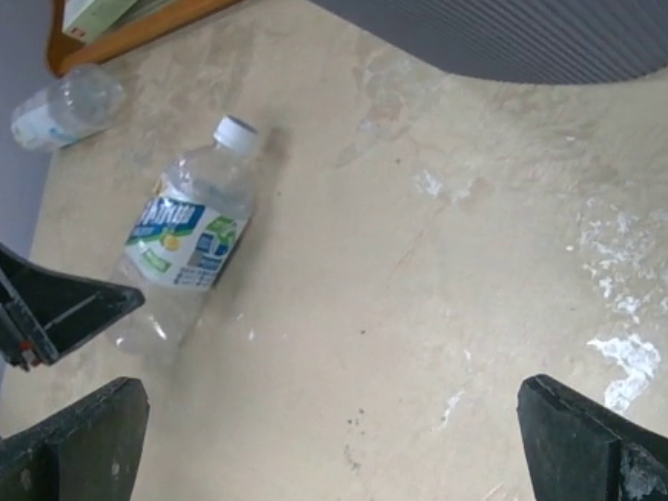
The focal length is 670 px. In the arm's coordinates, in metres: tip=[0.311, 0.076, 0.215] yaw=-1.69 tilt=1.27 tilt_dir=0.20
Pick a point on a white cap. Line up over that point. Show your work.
White cap: at (237, 134)
Going straight down, the gripper lands at: (666, 430)
Offset right in the picture ≈ -0.259 m
Offset up in the picture ≈ 0.226 m
Picture right, in the arm's axes = (cos(yaw), sin(yaw)) = (cos(-1.69), sin(-1.69)) = (-0.119, -0.993)
Picture up, in the arm's axes = (-sin(yaw), cos(yaw)) = (0.993, -0.119)
Move = offset right × picture right + offset up × picture up = -0.259 × (-0.119, -0.993) + 0.226 × (0.993, -0.119) = (0.255, 0.230) m
New position = tip + move = (0.311, 0.076) + (0.255, 0.230) = (0.566, 0.306) m
Length of the move = √(0.255² + 0.230²) = 0.343 m
Lined up to begin with (within 0.02 m)? 0.343 ≥ 0.02, so no
